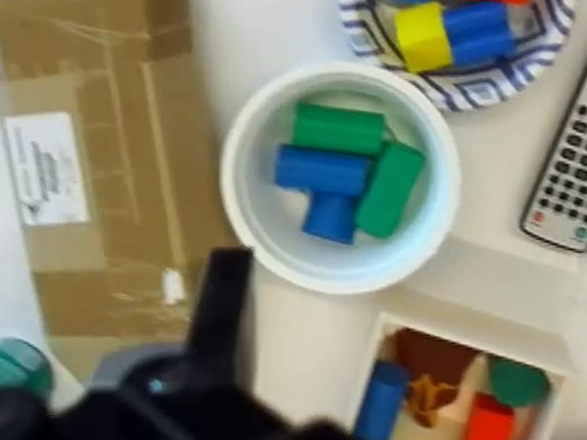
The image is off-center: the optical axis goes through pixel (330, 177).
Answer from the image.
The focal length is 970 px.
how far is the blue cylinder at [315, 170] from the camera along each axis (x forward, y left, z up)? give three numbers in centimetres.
(65.5, 1.1, 0.3)
